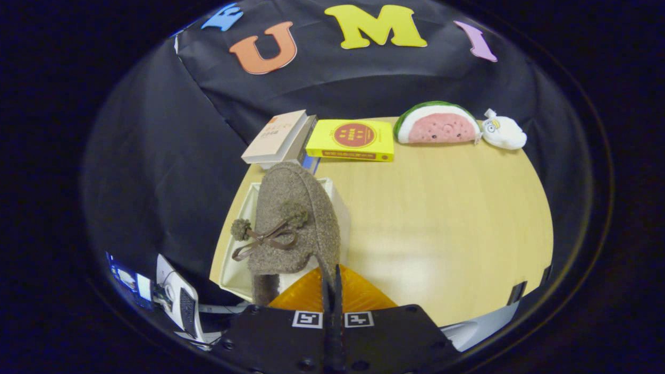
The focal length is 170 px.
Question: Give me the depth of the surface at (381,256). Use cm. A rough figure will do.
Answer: 33 centimetres

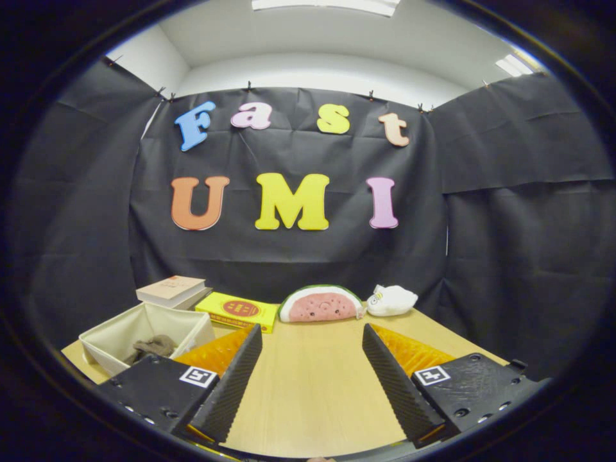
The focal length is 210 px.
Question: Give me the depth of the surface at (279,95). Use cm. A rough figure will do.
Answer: 101 centimetres

